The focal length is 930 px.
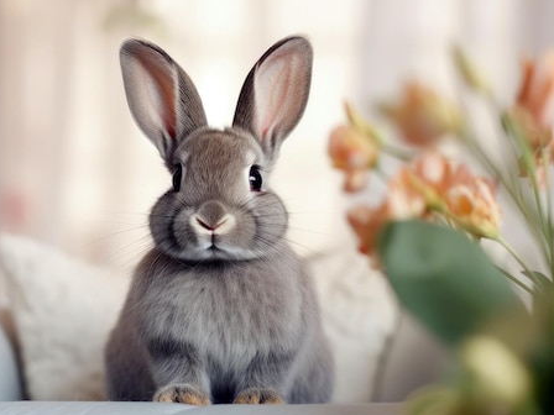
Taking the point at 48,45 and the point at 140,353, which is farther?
the point at 48,45

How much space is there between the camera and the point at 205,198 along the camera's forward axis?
0.85 m

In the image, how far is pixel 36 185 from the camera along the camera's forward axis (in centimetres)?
321

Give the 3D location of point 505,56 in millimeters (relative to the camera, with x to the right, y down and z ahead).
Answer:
(658, -437, 2704)

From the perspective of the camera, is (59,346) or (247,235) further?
(59,346)

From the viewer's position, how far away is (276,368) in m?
0.89

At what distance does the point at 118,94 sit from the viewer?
3.13m

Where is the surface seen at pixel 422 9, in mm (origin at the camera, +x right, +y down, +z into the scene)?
(434, -593, 2789)

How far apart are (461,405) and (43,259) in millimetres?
1090

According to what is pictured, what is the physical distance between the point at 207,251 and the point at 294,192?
204 cm

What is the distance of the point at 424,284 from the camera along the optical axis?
52 centimetres

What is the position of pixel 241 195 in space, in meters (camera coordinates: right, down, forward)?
(-0.03, -0.01, 0.86)

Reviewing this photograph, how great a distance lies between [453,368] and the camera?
19.0 inches

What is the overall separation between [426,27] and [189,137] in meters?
2.04

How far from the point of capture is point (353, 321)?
1467mm

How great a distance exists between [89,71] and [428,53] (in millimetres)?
1152

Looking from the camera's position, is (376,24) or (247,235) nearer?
(247,235)

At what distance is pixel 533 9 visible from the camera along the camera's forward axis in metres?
2.67

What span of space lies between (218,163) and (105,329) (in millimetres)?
636

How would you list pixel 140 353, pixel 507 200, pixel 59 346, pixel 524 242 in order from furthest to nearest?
1. pixel 524 242
2. pixel 59 346
3. pixel 140 353
4. pixel 507 200

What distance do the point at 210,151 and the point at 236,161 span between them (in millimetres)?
26

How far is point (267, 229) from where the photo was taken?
87cm

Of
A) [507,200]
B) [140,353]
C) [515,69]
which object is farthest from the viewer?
[515,69]
